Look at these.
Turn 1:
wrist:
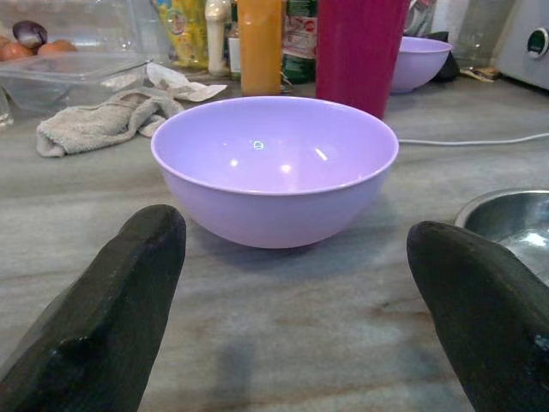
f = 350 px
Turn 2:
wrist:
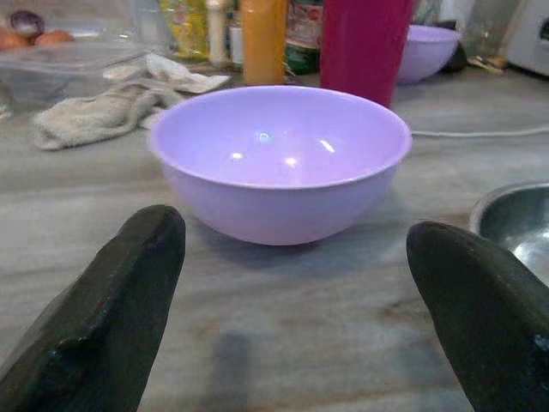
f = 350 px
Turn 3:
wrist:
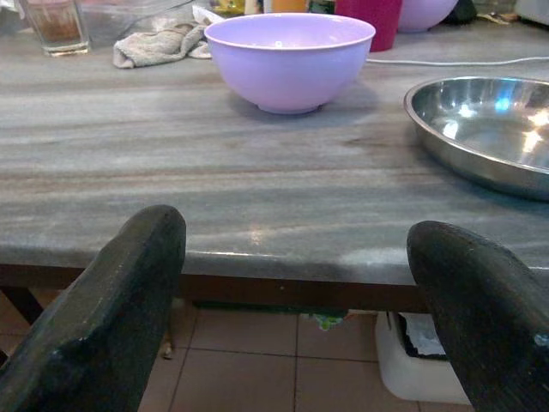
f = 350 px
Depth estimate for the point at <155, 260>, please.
8 cm.
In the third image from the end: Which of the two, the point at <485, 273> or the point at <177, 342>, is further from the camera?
The point at <177, 342>.
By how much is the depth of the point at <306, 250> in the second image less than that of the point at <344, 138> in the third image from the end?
4 cm.
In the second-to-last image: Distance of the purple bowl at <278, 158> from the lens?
24 cm.
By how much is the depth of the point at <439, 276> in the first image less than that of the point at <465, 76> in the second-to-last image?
43 cm.
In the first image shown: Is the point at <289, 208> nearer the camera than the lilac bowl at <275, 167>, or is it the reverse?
The point at <289, 208>.
